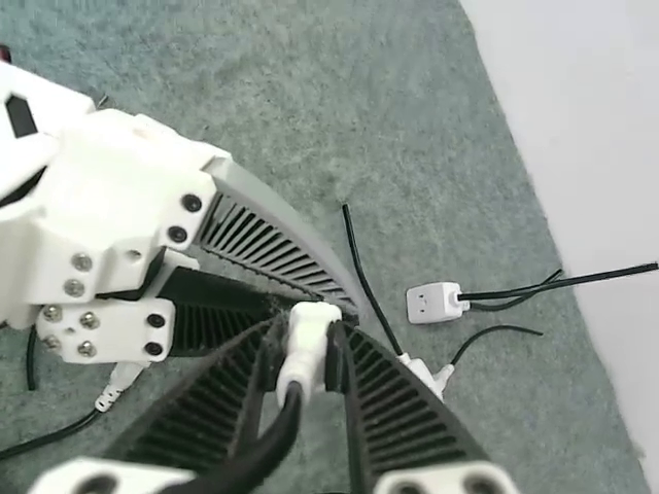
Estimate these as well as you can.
**Question:** Looking at this photo, what's the depth of the spot at pixel (104, 97)? Roughly is fine.
**Answer:** around 33 cm

**Question:** Looking at this photo, what's the depth of the spot at pixel (219, 247)? Roughly is fine.
**Answer:** around 15 cm

**Question:** Determine the distance from the spot at pixel (114, 324) to the spot at pixel (198, 449). Roughly is fine.
**Answer:** around 8 cm

**Question:** Tell me the distance from the camera to the spot at pixel (426, 21). Roughly is fine.
**Answer:** around 50 cm

**Question:** Find out if the spot at pixel (114, 324) is farther than 20 cm from the camera
Yes or no?
**Answer:** no

**Question:** please estimate depth for the spot at pixel (529, 99)
Roughly is fine.
**Answer:** around 50 cm

